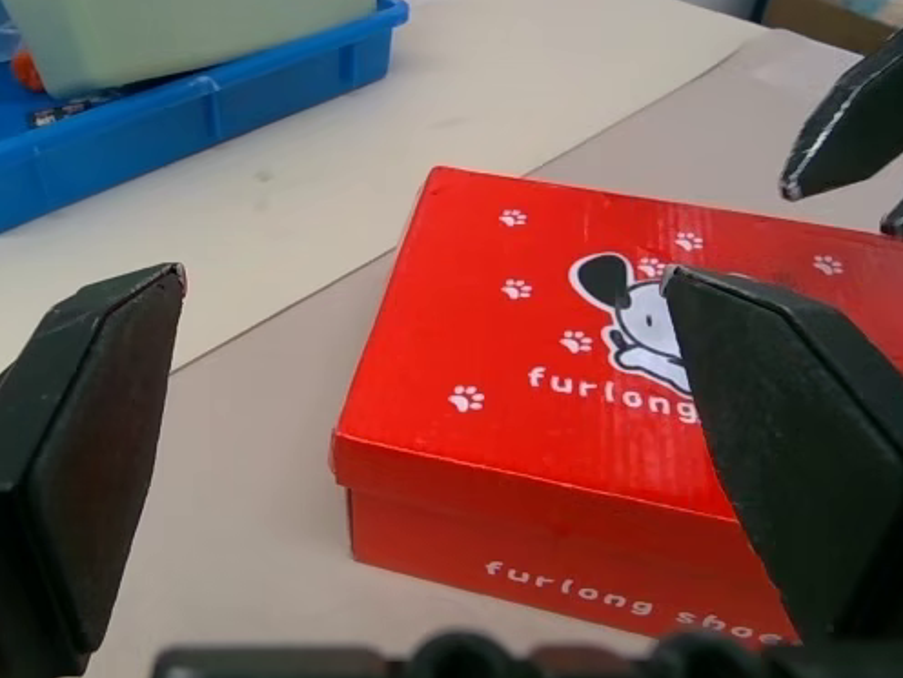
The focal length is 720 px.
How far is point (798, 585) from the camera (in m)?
0.073
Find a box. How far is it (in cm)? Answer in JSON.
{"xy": [548, 363], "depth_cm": 23.7}
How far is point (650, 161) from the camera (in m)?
0.486
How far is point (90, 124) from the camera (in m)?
0.415
